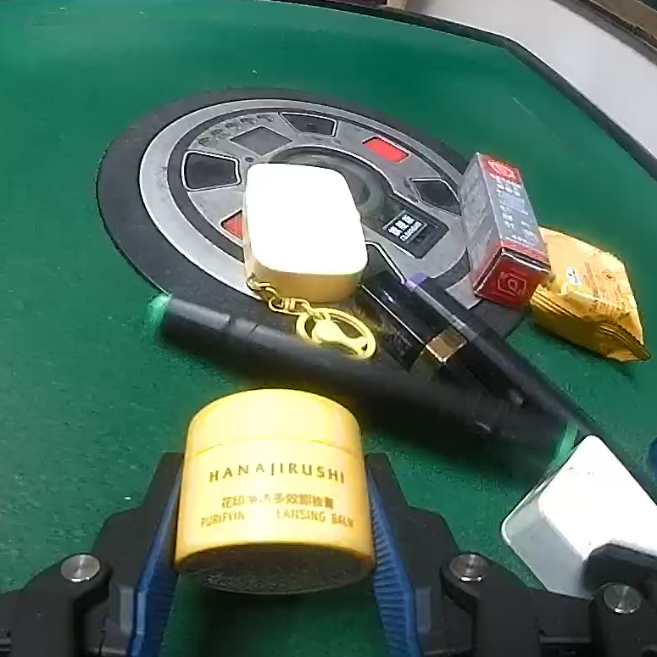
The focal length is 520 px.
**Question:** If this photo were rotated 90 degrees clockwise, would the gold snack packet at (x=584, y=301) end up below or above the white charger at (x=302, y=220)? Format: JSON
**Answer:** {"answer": "below"}

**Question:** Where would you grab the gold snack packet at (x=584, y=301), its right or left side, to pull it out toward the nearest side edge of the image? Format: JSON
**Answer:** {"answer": "right"}

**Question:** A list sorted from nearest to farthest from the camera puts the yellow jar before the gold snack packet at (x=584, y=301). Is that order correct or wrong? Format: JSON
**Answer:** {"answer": "correct"}

